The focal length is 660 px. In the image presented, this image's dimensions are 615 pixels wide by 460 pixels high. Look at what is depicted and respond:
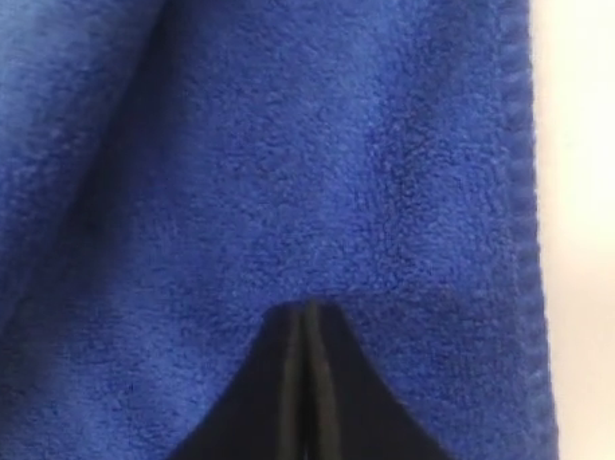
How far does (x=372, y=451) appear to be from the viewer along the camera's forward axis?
0.075 m

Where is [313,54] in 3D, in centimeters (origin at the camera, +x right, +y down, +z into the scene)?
(0.1, -2.9, 10.6)

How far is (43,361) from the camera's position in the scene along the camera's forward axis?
11.9cm

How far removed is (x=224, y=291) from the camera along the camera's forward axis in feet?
0.375

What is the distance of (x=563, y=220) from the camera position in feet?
0.338

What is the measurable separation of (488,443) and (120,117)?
0.269ft

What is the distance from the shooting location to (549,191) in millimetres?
102

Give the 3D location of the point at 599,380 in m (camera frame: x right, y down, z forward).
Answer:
(0.046, 0.024, 0.109)

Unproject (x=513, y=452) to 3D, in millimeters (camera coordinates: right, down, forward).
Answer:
(34, 36, 113)

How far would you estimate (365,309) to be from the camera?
0.111 metres

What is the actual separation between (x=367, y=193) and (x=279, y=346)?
0.028 m

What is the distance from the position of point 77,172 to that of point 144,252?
0.018m

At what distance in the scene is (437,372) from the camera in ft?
0.367

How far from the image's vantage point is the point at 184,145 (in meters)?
0.111

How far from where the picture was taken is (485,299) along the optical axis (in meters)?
0.108

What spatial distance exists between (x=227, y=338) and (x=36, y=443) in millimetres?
39

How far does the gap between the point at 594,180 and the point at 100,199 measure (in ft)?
0.263

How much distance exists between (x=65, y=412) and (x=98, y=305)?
0.79 inches
